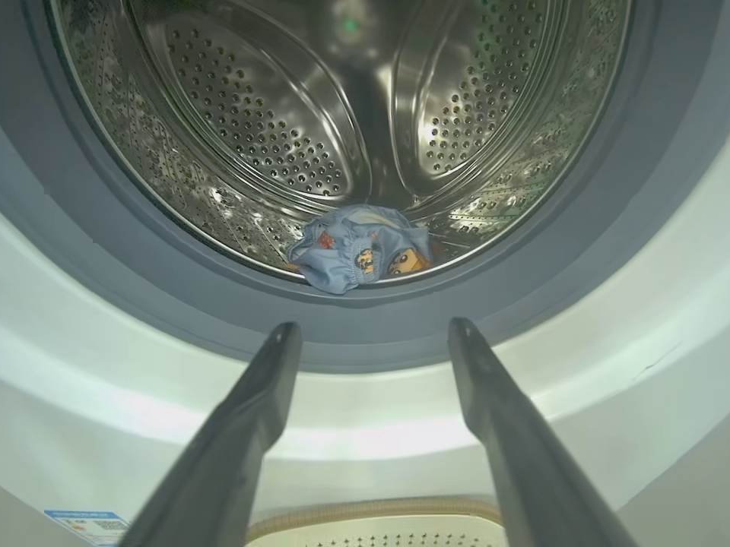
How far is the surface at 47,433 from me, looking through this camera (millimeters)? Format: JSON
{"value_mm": 243}
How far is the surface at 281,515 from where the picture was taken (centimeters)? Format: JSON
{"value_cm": 33}
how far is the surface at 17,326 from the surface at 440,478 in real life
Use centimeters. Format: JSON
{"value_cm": 30}
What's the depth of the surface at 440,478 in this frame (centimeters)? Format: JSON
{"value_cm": 30}
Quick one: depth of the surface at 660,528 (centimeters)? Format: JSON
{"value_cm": 40}
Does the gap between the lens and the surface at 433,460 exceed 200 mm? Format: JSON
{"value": true}
